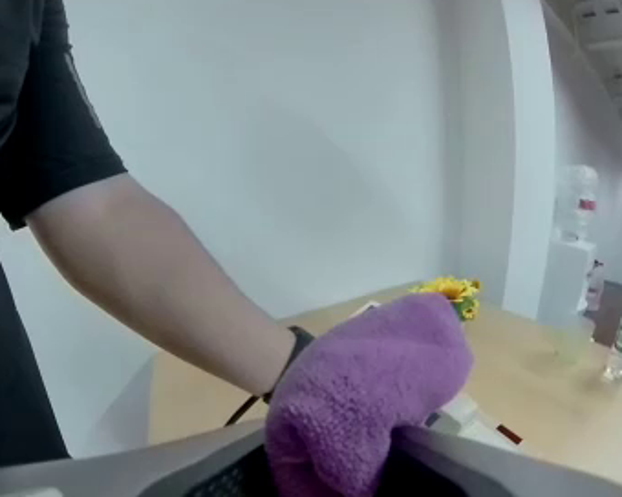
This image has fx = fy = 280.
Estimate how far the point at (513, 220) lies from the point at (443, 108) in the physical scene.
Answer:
55.8 centimeters
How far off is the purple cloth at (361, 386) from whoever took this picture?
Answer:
7.5 centimeters
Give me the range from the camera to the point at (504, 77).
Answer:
91.1 centimeters
